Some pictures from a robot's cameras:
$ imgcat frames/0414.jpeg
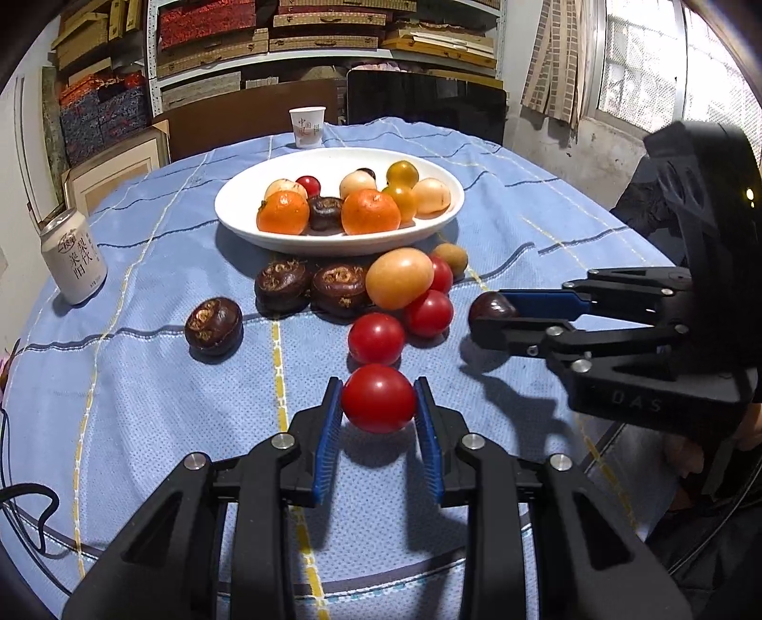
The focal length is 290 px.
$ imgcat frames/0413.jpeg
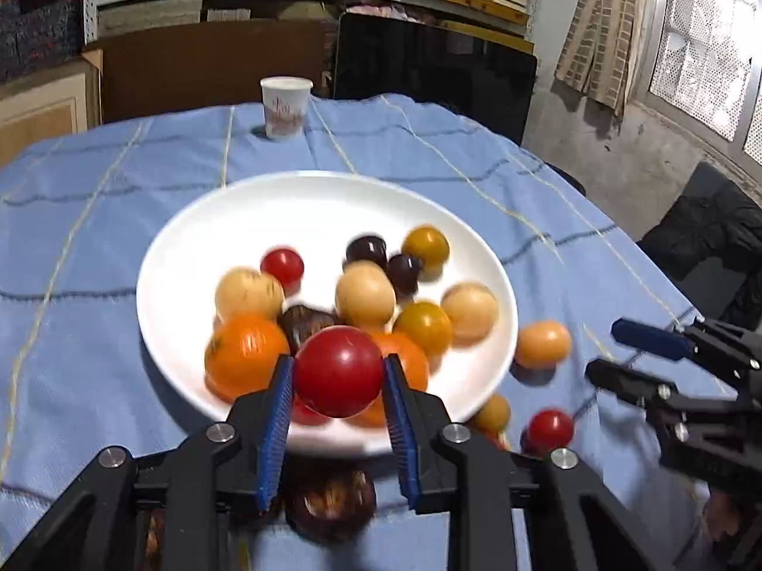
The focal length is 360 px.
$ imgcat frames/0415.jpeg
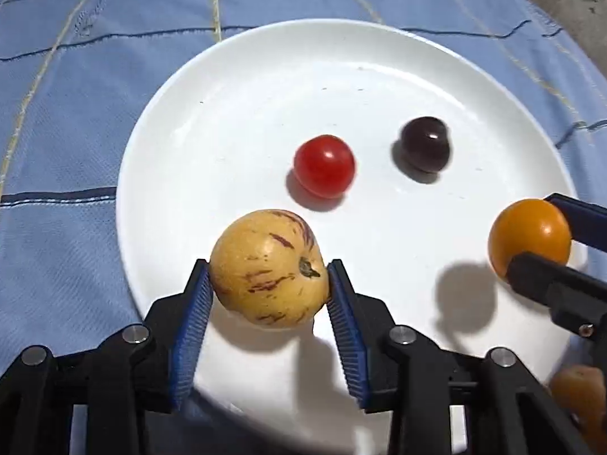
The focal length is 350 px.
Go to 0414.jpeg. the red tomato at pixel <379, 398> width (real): 29 millimeters
